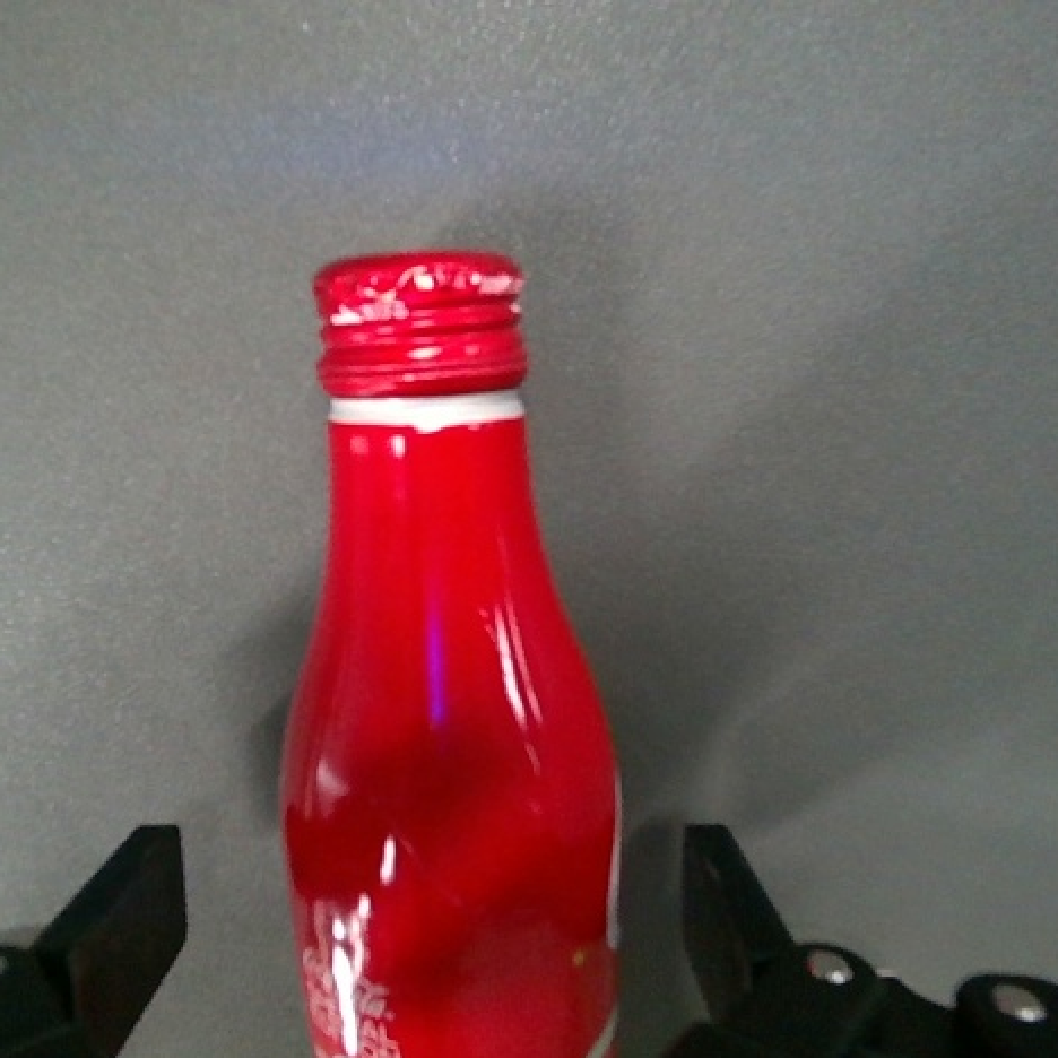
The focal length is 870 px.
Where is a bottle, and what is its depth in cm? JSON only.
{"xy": [451, 781], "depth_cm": 11.5}
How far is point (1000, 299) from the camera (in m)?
0.139
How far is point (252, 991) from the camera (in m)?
0.165
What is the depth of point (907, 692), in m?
0.155
